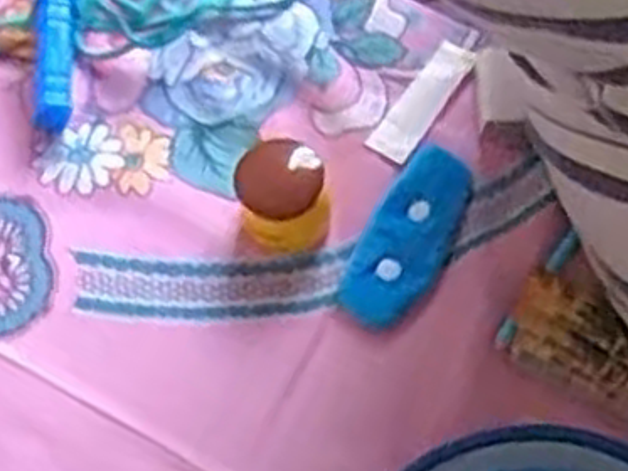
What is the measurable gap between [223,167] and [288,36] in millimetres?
87

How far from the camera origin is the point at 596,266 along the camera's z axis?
0.591 metres

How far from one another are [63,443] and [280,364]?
0.376 ft

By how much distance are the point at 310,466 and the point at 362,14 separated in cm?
26.6

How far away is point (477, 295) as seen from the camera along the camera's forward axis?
60.6 cm

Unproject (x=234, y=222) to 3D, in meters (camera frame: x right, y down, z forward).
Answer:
(-0.042, -0.007, 0.645)

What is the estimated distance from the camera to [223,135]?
0.673m

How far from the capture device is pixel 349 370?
598 millimetres

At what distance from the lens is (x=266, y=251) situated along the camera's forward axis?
2.086 ft

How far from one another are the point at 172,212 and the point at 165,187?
0.64 inches

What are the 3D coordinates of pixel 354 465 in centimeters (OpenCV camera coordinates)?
(1.9, 11.0, 57.1)

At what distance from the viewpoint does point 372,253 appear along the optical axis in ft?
2.035

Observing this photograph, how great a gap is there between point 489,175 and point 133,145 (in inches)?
7.78

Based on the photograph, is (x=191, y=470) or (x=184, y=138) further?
(x=184, y=138)

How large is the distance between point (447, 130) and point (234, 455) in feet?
0.680

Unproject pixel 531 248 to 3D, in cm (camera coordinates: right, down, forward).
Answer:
(11.3, 0.7, 61.5)

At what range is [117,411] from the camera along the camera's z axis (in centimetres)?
61.1

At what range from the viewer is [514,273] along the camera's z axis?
61.2 cm

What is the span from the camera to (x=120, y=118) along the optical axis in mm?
680

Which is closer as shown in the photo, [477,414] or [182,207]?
[477,414]

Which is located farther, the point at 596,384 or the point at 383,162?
the point at 383,162
